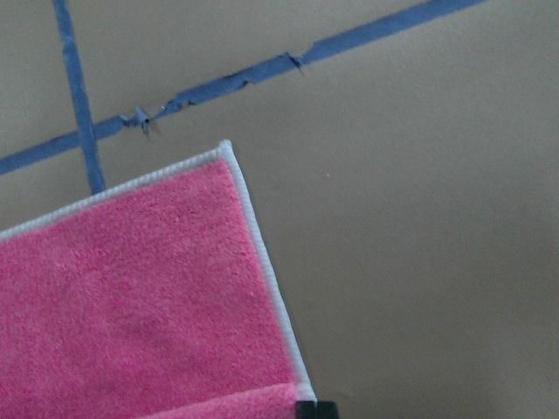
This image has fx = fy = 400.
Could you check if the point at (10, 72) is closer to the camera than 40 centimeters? yep
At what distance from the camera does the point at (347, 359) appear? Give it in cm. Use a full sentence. The depth of the point at (347, 359) is 19.8 centimeters.
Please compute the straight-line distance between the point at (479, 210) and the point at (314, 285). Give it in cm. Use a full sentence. A string stretched from the point at (479, 210) to the point at (314, 285) would measure 8.7 centimeters.
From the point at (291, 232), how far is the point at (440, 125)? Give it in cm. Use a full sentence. Between the point at (291, 232) and the point at (440, 125), the distance is 9.2 centimeters.
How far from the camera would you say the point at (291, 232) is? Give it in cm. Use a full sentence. The estimated depth of the point at (291, 232) from the camera is 21.0 centimeters.
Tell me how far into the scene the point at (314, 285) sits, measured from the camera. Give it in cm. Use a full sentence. The point at (314, 285) lies at roughly 20.5 centimeters from the camera.
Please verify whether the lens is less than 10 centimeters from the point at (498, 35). nope
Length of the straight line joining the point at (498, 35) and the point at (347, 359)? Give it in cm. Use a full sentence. Measured in 3D, the distance from the point at (498, 35) to the point at (347, 359) is 17.6 centimeters.
